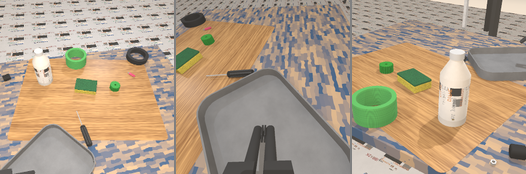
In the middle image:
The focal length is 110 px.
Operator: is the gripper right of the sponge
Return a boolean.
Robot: True
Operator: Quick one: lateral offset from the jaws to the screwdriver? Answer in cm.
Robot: 8.3 left
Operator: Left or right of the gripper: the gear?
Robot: left
